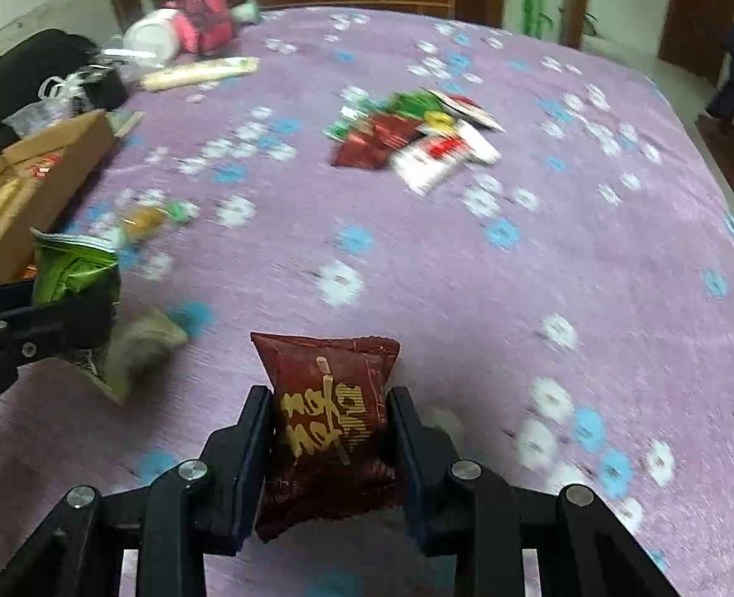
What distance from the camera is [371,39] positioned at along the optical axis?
1.362 feet

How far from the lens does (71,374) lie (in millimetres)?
170

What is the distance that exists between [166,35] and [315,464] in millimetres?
588

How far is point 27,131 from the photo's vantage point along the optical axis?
2.289 feet

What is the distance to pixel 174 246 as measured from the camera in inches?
8.83

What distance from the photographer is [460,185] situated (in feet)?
0.824

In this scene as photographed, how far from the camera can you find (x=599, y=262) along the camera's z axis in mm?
208

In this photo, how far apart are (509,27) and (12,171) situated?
1.311 meters

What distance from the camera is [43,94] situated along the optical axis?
83.6 cm

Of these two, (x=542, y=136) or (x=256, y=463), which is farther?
(x=542, y=136)

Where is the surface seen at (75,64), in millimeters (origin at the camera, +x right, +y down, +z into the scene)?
(-1057, -884, 931)

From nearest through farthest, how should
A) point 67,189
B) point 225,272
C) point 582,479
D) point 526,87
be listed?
point 582,479, point 225,272, point 67,189, point 526,87

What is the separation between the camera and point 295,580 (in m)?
0.120

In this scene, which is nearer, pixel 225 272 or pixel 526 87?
pixel 225 272

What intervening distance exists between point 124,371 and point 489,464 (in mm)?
174

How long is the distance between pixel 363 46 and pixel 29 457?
51.3 centimetres

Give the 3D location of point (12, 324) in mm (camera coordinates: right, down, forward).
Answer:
(-107, 8, 81)

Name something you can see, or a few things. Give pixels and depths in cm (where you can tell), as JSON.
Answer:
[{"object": "dark red packet", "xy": [328, 412], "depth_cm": 9.9}, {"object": "cardboard box", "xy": [39, 173]}, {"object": "pale crumpled wrapper", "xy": [146, 343], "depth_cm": 18.1}, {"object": "green snack packet", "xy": [73, 268], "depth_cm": 10.9}]
